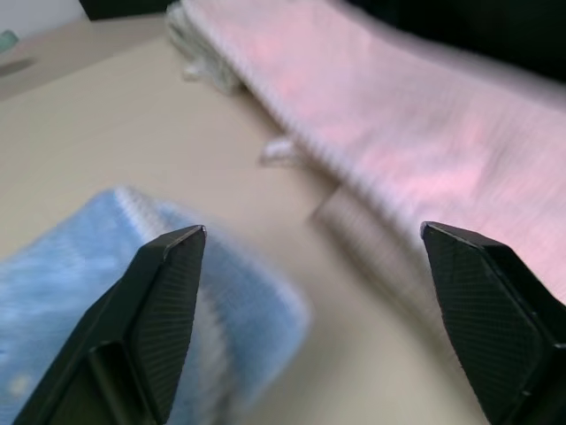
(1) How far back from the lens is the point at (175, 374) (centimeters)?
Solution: 7.5 centimeters
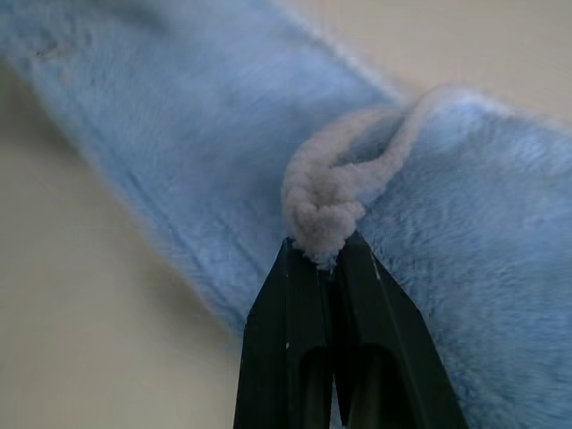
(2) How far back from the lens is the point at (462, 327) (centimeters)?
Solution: 8.3 centimeters
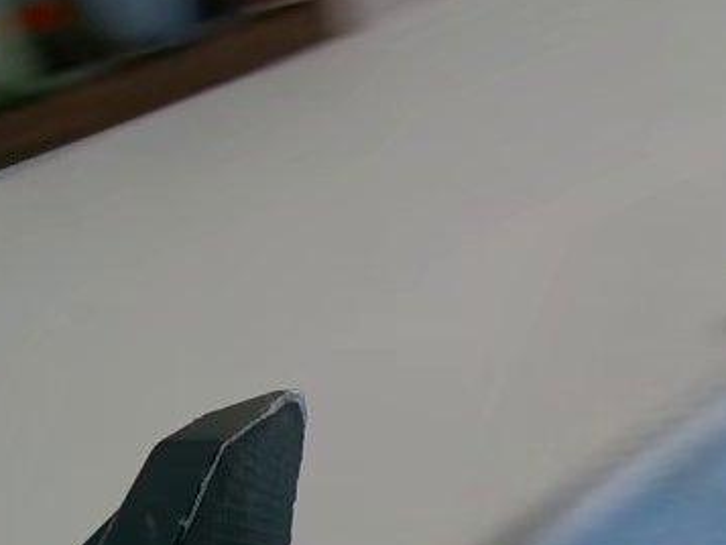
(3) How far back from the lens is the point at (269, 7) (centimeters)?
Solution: 45.8 centimeters
